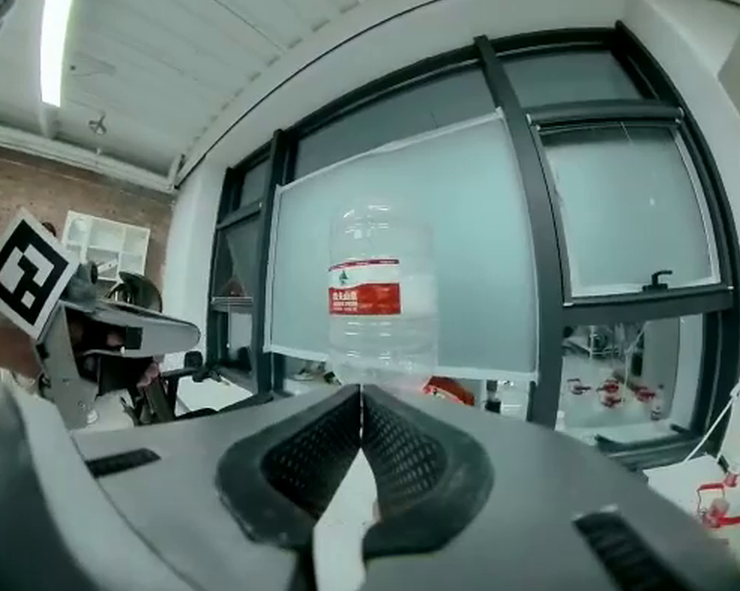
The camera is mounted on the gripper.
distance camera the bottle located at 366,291 Approximately 0.390m
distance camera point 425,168 Approximately 0.984m
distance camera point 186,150 Approximately 1.844m
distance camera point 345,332 Approximately 0.418m
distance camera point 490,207 Approximately 0.843m
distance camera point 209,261 Approximately 1.876m
